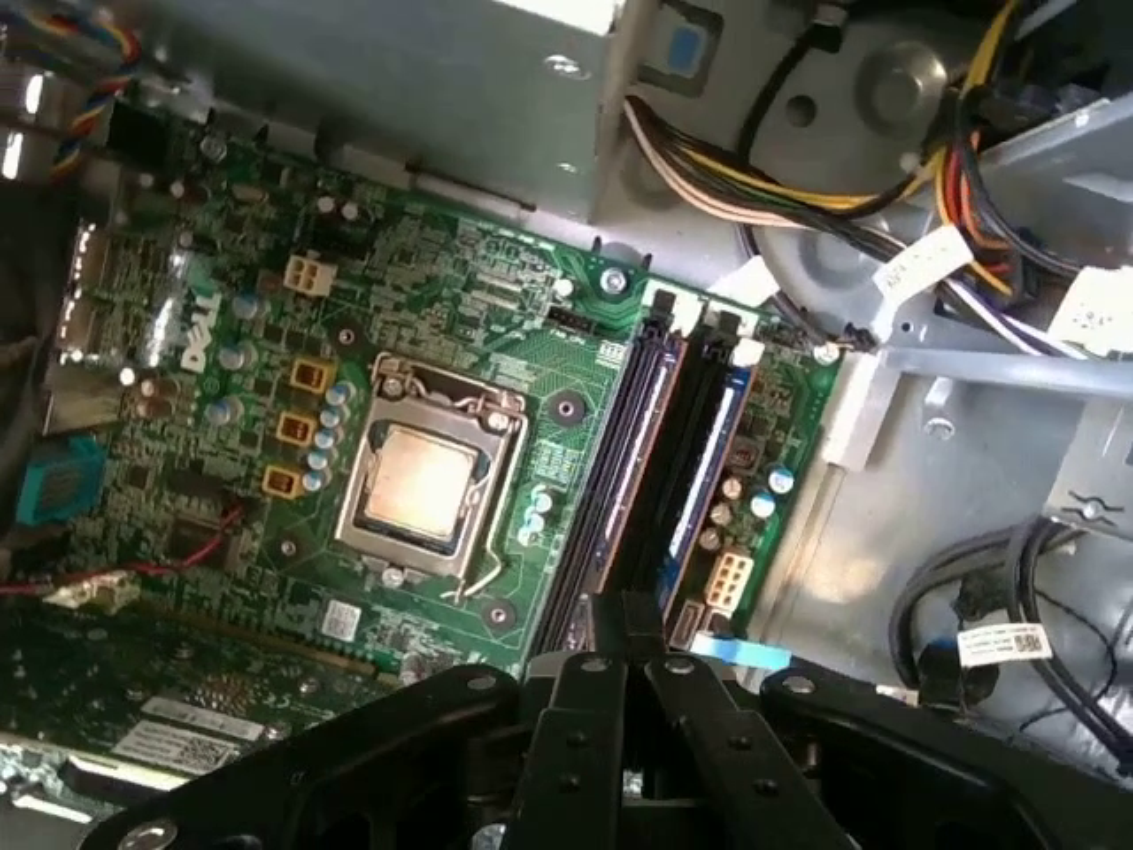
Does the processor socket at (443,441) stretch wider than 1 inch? yes
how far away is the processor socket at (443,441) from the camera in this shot 22.7 centimeters
